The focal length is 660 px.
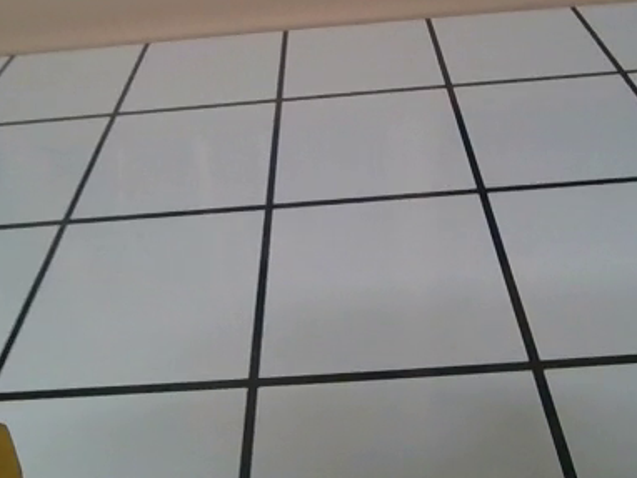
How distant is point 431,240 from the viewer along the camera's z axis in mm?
284

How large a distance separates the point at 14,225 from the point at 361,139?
0.179 m

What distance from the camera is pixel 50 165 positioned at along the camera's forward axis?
1.174 feet

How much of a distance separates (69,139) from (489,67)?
0.825 feet

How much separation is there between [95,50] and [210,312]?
0.925 ft

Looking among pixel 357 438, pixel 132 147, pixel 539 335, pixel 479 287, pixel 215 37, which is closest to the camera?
pixel 357 438

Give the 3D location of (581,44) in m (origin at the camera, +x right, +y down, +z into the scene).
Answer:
(0.165, -0.122, 0.405)

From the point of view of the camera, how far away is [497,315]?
0.818ft

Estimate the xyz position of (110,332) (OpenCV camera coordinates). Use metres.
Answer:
(-0.082, 0.037, 0.262)

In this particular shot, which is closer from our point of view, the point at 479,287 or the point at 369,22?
the point at 479,287

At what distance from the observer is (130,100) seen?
1.321ft

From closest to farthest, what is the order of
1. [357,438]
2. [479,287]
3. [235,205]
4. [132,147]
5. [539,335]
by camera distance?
[357,438], [539,335], [479,287], [235,205], [132,147]

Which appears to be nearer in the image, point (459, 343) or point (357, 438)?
point (357, 438)

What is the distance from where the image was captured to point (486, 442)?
0.211 meters

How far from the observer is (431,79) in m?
0.388

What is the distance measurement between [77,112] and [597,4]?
38.2 centimetres

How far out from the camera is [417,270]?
27.1 centimetres

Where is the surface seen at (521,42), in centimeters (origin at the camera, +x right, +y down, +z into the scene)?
(12.9, -12.6, 41.4)

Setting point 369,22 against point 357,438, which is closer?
point 357,438

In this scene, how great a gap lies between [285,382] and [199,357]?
3.6cm

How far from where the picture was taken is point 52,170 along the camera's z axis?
1.159 ft

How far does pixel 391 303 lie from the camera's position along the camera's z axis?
25.9 centimetres

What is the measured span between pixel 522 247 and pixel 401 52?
0.191m
